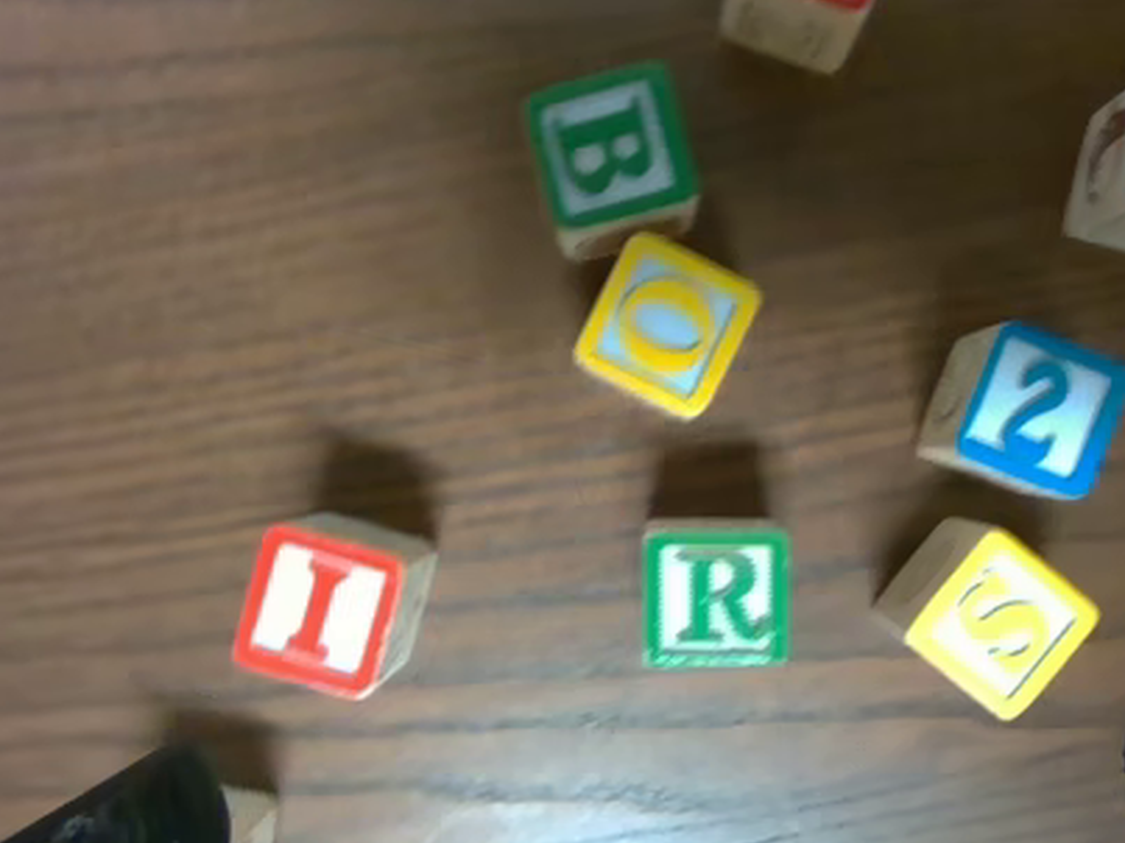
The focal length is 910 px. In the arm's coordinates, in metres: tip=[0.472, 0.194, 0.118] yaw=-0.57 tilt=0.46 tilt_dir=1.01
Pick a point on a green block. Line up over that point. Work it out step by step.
Green block: at (716, 570)
Where the gripper would land: (659, 652)
Error right in the picture ~ 0.012 m
Error up in the picture ~ 0.017 m
Picture right, in the arm's axes = (cos(yaw), sin(yaw)) = (cos(-0.57), sin(-0.57)) = (0.842, -0.540)
Picture up, in the arm's axes = (-sin(yaw), cos(yaw)) = (0.540, 0.842)
Move = error right * picture right + error up * picture up = 0.012 * (0.842, -0.540) + 0.017 * (0.540, 0.842) = (0.019, 0.008) m
New position = tip + move = (0.472, 0.194) + (0.019, 0.008) = (0.491, 0.202) m
Length of the move = sqrt(0.019**2 + 0.008**2) = 0.021 m
Lined up before moving (within 0.02 m)? 0.021 >= 0.02, so no
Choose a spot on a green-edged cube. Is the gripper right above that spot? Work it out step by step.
Green-edged cube: at (604, 121)
Where the gripper would land: (659, 652)
Error right in the picture ~ -0.012 m
Error up in the picture ~ 0.108 m
Picture right, in the arm's axes = (cos(yaw), sin(yaw)) = (cos(-0.57), sin(-0.57)) = (0.842, -0.540)
Picture up, in the arm's axes = (-sin(yaw), cos(yaw)) = (0.540, 0.842)
Move = error right * picture right + error up * picture up = -0.012 * (0.842, -0.540) + 0.108 * (0.540, 0.842) = (0.048, 0.097) m
New position = tip + move = (0.472, 0.194) + (0.048, 0.097) = (0.520, 0.291) m
Length of the move = sqrt(0.048**2 + 0.097**2) = 0.108 m
Lined up (within 0.02 m)? 0.108 >= 0.02, so no
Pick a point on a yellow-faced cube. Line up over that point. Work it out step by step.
Yellow-faced cube: at (668, 327)
Where the gripper would land: (659, 652)
Error right in the picture ~ 0.001 m
Error up in the picture ~ 0.066 m
Picture right, in the arm's axes = (cos(yaw), sin(yaw)) = (cos(-0.57), sin(-0.57)) = (0.842, -0.540)
Picture up, in the arm's axes = (-sin(yaw), cos(yaw)) = (0.540, 0.842)
Move = error right * picture right + error up * picture up = 0.001 * (0.842, -0.540) + 0.066 * (0.540, 0.842) = (0.036, 0.055) m
New position = tip + move = (0.472, 0.194) + (0.036, 0.055) = (0.508, 0.249) m
Length of the move = sqrt(0.036**2 + 0.055**2) = 0.066 m
Lined up before moving (within 0.02 m)? 0.066 >= 0.02, so no
